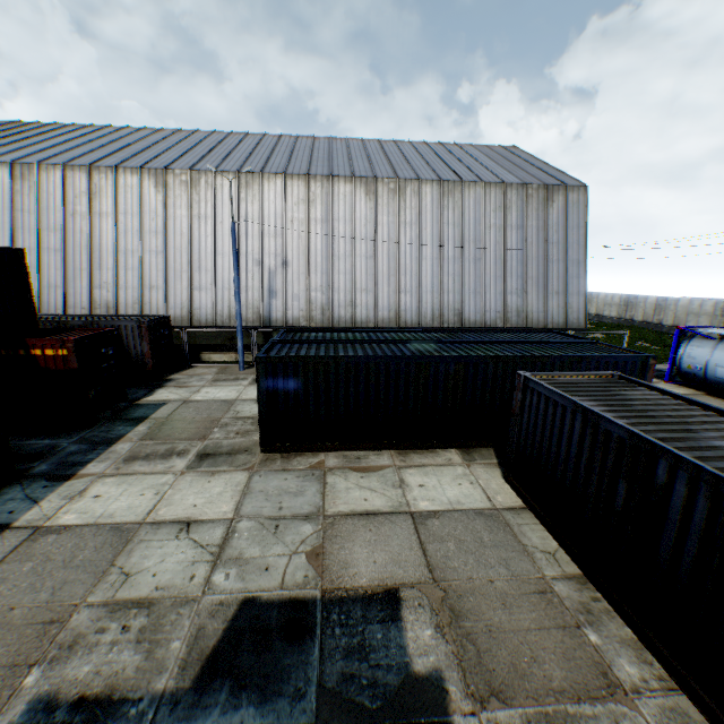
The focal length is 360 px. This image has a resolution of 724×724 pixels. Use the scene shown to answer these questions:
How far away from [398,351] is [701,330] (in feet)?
53.1

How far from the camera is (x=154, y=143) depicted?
26875mm

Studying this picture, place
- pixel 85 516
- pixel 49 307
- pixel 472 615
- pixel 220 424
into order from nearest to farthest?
pixel 472 615, pixel 85 516, pixel 220 424, pixel 49 307

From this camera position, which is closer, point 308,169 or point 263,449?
point 263,449

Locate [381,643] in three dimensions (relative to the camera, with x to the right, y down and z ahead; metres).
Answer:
(0.29, 4.16, 5.36)

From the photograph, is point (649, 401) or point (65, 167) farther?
point (65, 167)

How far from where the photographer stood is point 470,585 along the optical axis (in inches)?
251

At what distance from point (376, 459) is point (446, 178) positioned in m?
21.0

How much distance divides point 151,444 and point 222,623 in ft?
24.5

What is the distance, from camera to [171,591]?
6168mm

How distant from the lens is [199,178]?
73.6 feet

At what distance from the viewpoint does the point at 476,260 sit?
2402 centimetres

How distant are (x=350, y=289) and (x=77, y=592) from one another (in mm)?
19628

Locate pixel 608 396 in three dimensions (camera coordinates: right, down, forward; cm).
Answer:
(520, 73, 764)

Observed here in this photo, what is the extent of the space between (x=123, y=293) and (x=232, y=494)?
18978 millimetres

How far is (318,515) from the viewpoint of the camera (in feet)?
26.8

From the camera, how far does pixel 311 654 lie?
518 centimetres

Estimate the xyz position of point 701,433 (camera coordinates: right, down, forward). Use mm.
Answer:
(5458, 1153, 5812)

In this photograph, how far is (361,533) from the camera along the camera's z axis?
7.62 m

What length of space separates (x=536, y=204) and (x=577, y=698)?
86.2ft

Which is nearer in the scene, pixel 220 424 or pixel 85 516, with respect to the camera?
pixel 85 516

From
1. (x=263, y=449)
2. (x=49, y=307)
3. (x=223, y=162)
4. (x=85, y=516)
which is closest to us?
(x=85, y=516)

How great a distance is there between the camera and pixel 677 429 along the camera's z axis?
5.98 m
